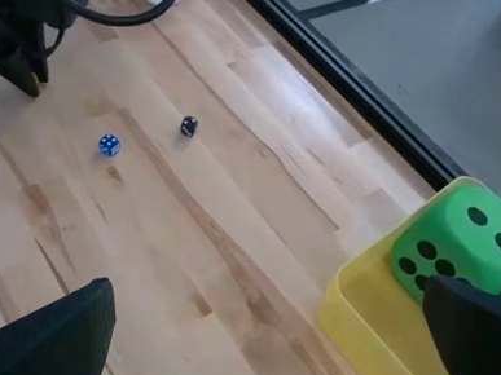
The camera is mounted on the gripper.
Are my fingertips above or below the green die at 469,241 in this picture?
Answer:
below
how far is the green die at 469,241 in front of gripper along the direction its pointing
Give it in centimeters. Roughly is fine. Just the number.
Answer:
19
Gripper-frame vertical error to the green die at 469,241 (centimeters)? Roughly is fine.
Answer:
6 down
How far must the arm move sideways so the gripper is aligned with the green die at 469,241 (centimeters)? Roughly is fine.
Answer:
16 right
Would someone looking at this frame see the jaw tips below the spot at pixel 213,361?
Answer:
no
